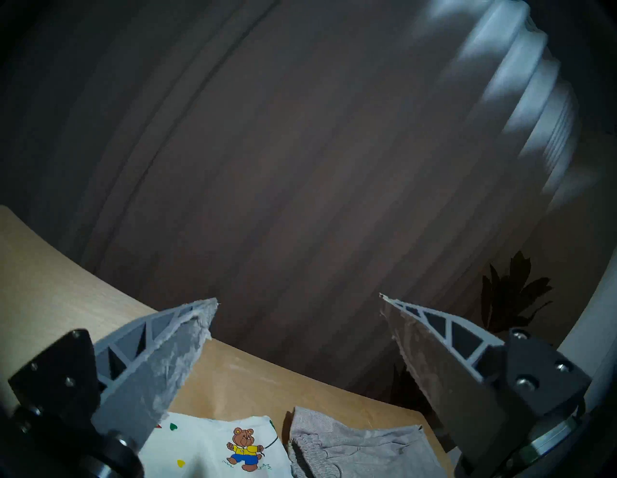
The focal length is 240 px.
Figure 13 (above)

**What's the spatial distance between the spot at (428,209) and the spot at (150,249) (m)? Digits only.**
1.133

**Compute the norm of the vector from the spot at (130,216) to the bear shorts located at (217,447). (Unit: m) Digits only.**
0.791

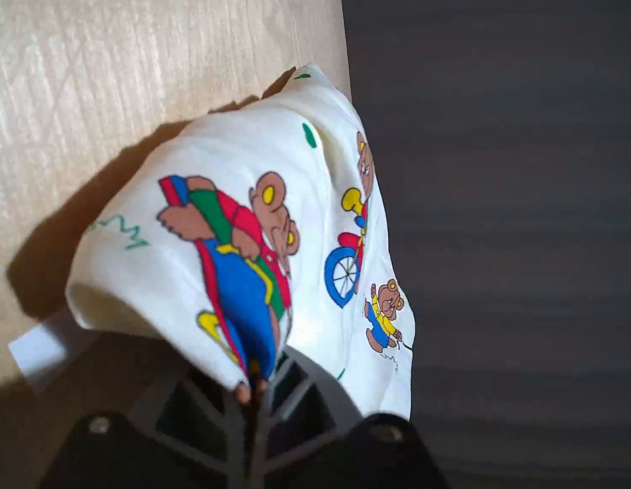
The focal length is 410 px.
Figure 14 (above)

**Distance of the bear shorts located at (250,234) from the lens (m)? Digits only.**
0.102

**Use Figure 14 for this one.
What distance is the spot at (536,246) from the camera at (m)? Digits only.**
0.905

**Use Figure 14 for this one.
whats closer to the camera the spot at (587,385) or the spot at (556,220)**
spot at (556,220)

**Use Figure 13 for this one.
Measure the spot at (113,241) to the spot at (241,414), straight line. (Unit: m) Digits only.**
0.782

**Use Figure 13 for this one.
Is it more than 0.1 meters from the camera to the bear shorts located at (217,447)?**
yes

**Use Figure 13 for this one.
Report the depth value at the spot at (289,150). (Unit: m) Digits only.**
0.786

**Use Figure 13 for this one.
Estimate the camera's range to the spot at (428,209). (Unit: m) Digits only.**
0.996

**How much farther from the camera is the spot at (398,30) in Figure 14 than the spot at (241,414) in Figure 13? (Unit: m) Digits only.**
0.470

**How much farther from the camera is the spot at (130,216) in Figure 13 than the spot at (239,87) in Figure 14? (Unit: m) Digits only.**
0.577

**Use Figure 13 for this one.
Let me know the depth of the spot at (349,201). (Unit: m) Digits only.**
0.898

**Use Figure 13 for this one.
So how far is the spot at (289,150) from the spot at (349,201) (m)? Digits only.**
0.297

